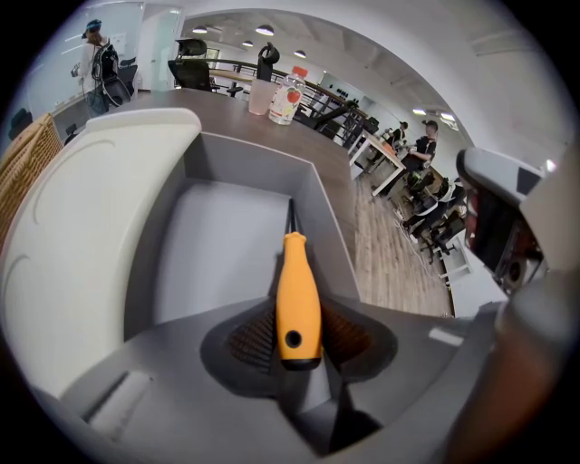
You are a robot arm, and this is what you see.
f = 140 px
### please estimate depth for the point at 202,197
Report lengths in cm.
12.1 centimeters

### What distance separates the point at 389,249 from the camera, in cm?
160.3 centimeters

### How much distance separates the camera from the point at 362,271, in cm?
122.3 centimeters

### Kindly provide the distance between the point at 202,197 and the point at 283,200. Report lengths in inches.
3.6 inches

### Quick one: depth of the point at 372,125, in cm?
261.8 centimeters

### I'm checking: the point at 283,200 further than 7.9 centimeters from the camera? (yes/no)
Yes

